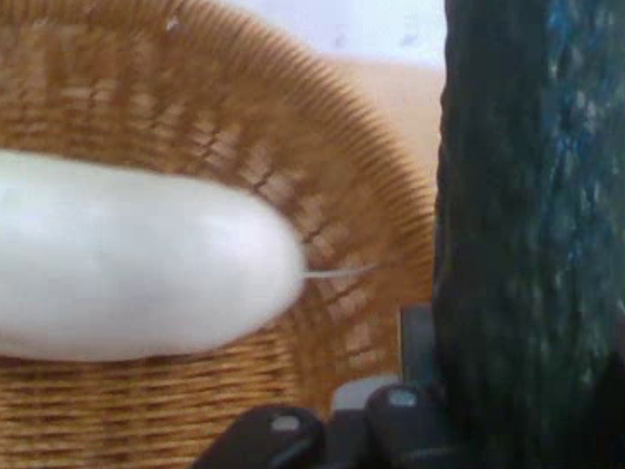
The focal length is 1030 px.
Input: From this vantage point, how far off is the point at (158, 444), in cm? A rough figure will do.
Output: About 33 centimeters.
Input: Locate a radish and estimate the distance from the camera (cm). If it isn't there, say "can't see it".
Output: (83, 254), 30 centimeters
Input: Camera-to-cucumber range, in cm? A rough figure will do. If it isn't there, say "can't see it".
Output: Roughly 13 centimeters.
